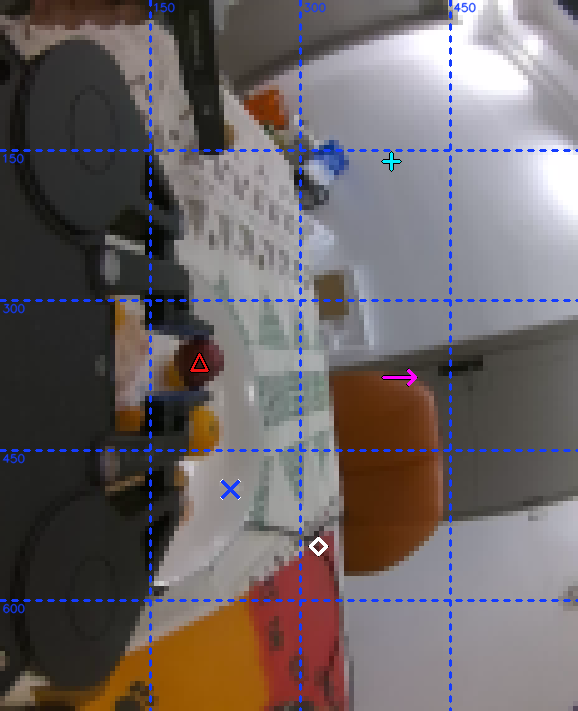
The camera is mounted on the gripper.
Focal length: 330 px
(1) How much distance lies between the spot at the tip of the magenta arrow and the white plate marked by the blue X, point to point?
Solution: The distance is about 1495mm.
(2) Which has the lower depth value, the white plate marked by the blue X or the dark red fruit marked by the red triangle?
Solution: The dark red fruit, it seems.
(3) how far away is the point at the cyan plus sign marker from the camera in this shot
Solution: I'd estimate 1643mm.
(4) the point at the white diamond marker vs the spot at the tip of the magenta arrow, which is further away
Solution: That would be the spot at the tip of the magenta arrow.
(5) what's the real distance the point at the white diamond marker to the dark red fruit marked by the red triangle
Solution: Close to 380mm.
